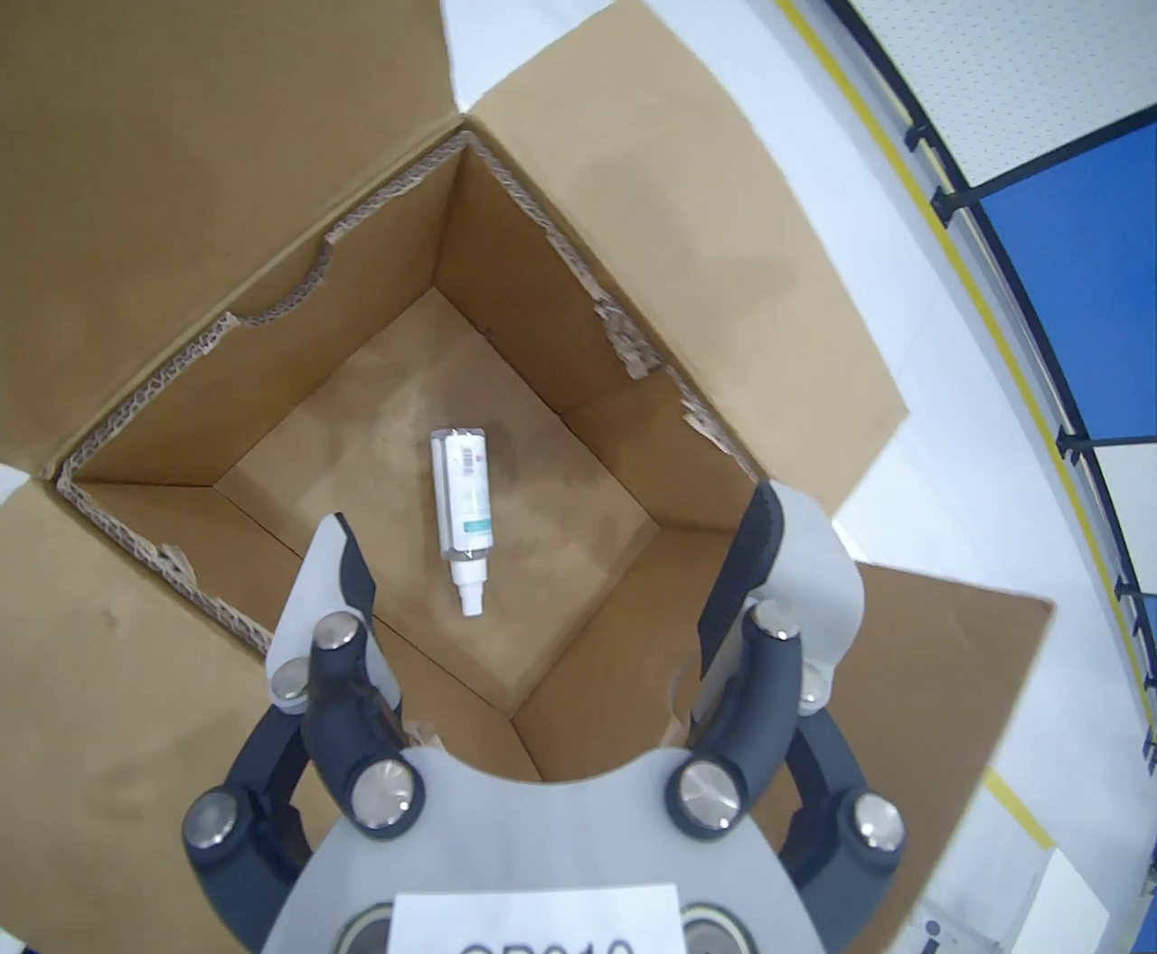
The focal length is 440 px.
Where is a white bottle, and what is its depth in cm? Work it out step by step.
Location: (456, 448)
Edge pixels: (457, 428), (471, 615)
Apparent size = √((471 − 457)² + (615 − 428)²) = 188 px
True size ≈ 13.8 cm
Distance = focal length × true size / apparent size = 440 × 13.8 / 188 = 32.3 cm
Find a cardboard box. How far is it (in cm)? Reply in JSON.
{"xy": [271, 266], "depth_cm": 16.2}
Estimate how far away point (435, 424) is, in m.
0.34
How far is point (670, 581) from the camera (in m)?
0.34
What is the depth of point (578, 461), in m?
0.38
